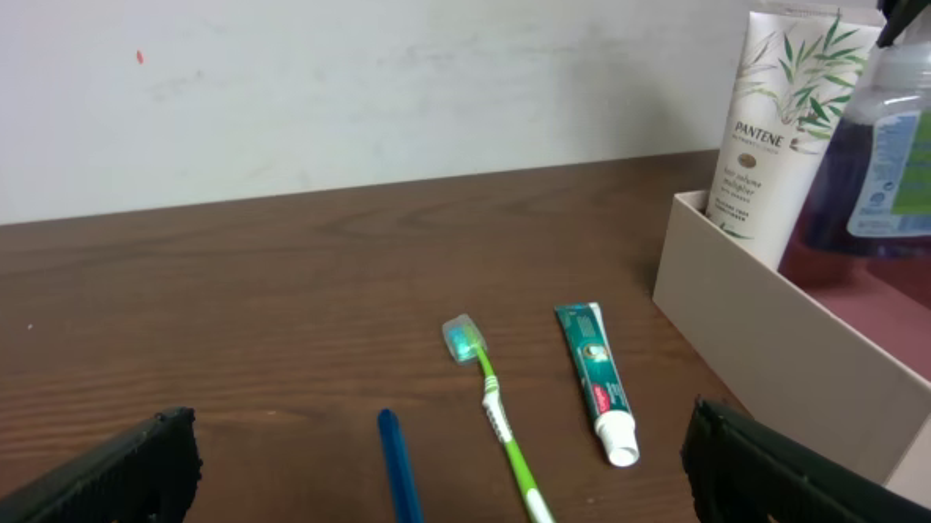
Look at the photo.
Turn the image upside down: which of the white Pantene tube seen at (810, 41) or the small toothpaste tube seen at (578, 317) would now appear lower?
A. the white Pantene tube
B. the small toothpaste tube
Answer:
A
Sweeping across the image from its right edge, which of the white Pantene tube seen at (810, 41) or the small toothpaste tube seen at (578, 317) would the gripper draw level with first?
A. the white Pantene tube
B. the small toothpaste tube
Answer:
A
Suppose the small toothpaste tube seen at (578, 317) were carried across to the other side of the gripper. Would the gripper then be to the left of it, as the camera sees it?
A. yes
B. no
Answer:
B
